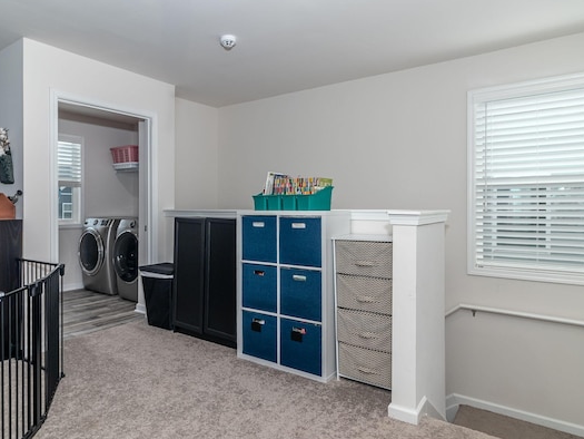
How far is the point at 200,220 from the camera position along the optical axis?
3530mm

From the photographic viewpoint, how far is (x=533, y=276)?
10.9 feet

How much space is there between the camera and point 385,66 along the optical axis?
3.82 meters

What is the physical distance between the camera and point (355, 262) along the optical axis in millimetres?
2714

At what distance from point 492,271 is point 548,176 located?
2.80 ft

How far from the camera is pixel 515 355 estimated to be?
11.1ft

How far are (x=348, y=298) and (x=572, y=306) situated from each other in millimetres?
1763

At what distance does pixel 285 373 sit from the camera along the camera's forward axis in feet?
9.33

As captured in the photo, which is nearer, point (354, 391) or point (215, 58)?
point (354, 391)

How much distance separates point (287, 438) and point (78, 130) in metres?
5.06

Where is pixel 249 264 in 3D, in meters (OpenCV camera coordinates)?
(-0.31, 0.33, 3.04)

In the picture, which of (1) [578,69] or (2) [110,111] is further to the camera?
(2) [110,111]

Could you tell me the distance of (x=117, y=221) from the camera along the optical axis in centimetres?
508

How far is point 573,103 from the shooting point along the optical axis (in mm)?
3189

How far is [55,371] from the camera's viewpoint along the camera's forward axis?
250cm

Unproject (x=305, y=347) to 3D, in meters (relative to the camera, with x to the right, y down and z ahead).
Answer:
(0.09, 0.85, 2.77)

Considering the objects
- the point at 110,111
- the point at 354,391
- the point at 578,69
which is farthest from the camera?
the point at 110,111

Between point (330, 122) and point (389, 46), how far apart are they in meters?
1.16

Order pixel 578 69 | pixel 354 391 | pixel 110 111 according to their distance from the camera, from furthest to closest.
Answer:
pixel 110 111
pixel 578 69
pixel 354 391

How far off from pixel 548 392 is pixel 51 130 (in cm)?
443

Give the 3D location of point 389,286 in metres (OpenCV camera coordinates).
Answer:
(0.60, 0.42, 2.59)

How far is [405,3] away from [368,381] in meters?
2.42

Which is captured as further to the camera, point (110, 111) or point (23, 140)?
point (110, 111)
